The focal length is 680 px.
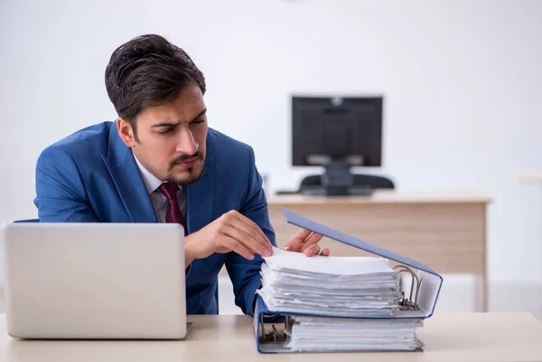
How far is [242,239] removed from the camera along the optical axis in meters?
1.43

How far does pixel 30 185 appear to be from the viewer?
233 inches

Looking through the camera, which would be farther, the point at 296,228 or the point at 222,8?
the point at 222,8

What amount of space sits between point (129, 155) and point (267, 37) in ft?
13.9

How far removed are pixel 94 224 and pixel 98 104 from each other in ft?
15.8

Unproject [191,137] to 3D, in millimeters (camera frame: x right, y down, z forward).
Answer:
(-194, -108, 1663)

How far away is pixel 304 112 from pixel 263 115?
6.39 feet

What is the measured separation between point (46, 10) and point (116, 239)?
16.5 ft

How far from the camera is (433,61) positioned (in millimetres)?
5898

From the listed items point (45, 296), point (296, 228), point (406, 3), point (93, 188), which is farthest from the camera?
point (406, 3)

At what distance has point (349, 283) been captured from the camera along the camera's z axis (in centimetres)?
130

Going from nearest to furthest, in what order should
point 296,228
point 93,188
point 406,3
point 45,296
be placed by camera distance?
point 45,296 < point 93,188 < point 296,228 < point 406,3

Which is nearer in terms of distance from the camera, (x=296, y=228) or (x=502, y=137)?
(x=296, y=228)

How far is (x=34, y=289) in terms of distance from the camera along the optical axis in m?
1.36

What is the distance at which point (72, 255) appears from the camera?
133 cm

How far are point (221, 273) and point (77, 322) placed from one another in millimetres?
2467

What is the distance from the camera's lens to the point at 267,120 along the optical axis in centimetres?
596

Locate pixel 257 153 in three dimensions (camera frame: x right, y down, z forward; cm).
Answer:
(-12, -24, 599)

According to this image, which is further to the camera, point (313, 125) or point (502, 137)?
point (502, 137)

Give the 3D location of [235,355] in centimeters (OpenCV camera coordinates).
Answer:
(-7, 33, 129)

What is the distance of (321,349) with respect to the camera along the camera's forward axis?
1.30 m

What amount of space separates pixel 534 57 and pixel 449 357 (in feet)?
16.9

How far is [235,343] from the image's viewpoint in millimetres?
1366
